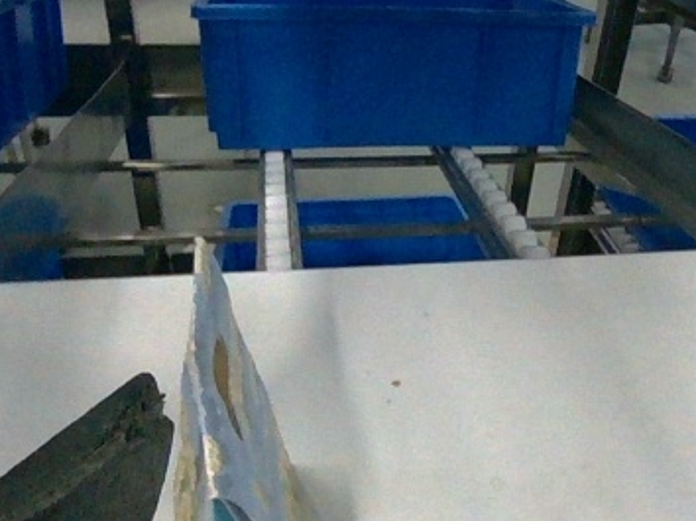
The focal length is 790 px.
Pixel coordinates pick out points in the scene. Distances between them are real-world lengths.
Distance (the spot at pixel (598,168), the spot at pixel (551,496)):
70.7 cm.
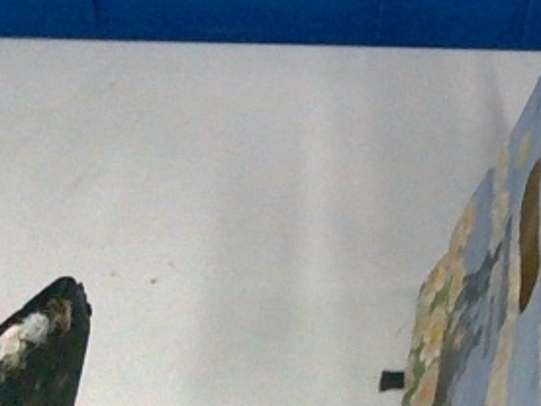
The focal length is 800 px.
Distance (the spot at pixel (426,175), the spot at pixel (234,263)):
10.7 cm.
